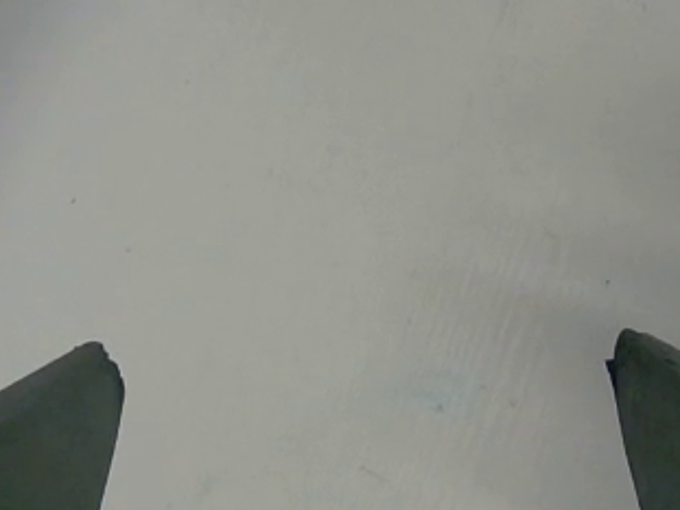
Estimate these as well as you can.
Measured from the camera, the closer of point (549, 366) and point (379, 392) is point (549, 366).
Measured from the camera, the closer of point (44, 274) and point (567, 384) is point (567, 384).
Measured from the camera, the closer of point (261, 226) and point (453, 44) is point (453, 44).
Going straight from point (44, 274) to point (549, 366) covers 0.287 m.
